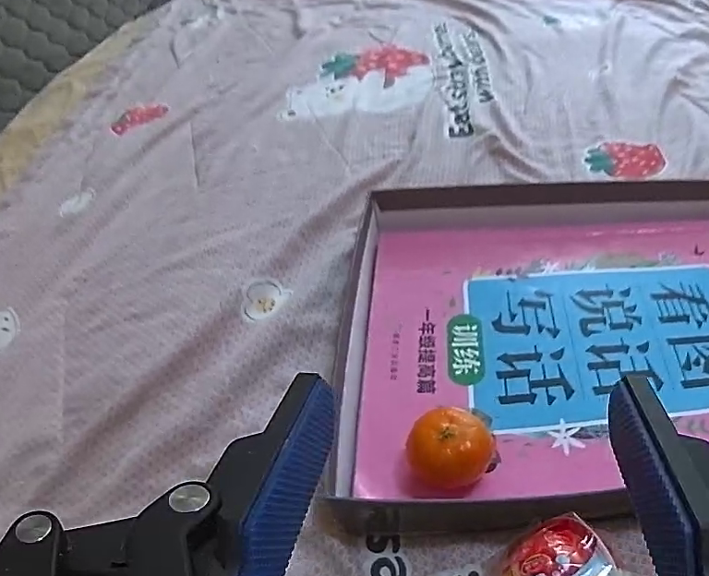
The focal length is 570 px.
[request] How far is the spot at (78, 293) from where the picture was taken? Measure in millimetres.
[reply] Roughly 385 millimetres from the viewpoint.
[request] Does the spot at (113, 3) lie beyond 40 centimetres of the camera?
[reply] Yes.
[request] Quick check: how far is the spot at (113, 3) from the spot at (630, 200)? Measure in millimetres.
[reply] Roughly 987 millimetres.
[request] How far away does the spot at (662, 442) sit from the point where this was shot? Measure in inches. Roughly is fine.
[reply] 3 inches or so.
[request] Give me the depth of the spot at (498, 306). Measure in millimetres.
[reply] Depth: 333 millimetres.
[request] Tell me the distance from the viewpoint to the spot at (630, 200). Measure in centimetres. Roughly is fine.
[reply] Around 36 centimetres.
